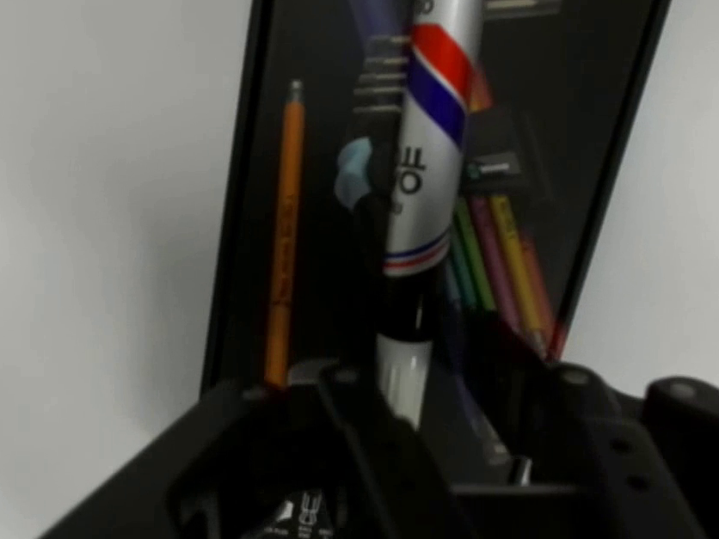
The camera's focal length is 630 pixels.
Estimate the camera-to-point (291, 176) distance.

About 157 millimeters.

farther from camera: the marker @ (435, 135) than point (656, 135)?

No.

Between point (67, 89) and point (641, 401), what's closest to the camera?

Point (641, 401).

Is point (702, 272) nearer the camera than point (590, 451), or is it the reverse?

Point (590, 451).

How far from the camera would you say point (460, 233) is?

About 165 millimeters.

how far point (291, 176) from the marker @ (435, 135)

About 37 millimeters.

